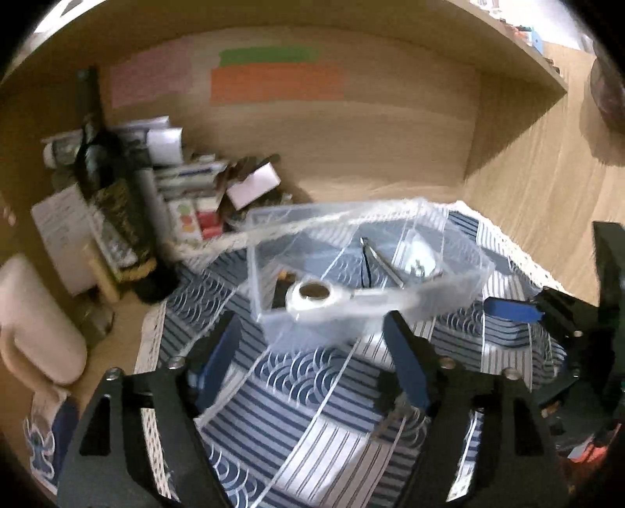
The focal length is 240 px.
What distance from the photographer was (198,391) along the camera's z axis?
0.211 ft

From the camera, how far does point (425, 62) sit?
0.292 meters

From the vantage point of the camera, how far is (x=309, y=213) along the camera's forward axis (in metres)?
0.320

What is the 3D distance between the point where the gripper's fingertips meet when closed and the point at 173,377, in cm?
8.2

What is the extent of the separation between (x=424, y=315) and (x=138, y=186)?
0.347 metres

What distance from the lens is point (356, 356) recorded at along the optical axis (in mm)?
216

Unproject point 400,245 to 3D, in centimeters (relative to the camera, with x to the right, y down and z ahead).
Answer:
(13.6, -1.0, 35.7)

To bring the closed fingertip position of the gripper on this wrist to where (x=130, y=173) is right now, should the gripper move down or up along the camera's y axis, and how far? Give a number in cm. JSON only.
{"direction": "up", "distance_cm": 11.6}

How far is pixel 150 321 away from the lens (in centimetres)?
22.8

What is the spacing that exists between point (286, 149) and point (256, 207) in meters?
0.114

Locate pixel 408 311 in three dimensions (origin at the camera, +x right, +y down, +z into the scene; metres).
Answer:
(0.094, 0.058, 0.219)

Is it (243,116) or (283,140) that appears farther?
(283,140)

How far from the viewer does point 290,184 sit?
40.6 cm

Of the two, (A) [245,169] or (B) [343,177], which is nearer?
(A) [245,169]

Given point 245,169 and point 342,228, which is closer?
point 245,169

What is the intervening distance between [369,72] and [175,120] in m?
0.318

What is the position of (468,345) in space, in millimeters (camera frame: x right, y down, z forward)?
(179, 107, 217)

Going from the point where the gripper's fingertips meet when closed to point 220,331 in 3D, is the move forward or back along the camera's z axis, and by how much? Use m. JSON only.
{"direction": "back", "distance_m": 0.038}

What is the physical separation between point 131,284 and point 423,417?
1.137 feet

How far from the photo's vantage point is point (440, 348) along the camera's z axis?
218mm

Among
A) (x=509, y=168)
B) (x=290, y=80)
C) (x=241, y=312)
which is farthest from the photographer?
(x=509, y=168)

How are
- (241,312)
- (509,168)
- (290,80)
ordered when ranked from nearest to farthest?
1. (241,312)
2. (290,80)
3. (509,168)

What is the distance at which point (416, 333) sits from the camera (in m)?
0.235

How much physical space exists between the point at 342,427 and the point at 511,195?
47.9 cm

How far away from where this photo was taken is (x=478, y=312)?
0.832 feet

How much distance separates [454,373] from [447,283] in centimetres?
15.7

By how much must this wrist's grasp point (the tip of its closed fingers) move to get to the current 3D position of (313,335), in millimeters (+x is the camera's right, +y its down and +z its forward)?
(1, 37, 71)
